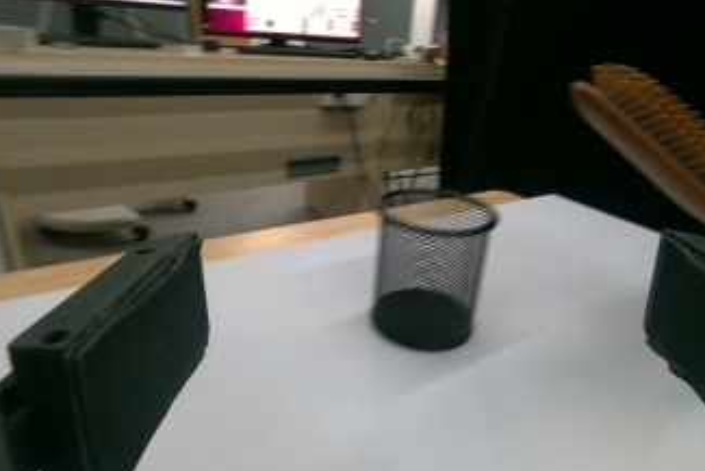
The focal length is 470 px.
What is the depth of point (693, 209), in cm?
29.6
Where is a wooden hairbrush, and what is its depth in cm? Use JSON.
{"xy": [649, 124], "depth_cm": 29.3}
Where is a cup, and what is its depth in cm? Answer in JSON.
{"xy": [408, 324], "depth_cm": 34.0}
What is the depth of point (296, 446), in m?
0.258
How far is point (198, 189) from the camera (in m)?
1.497
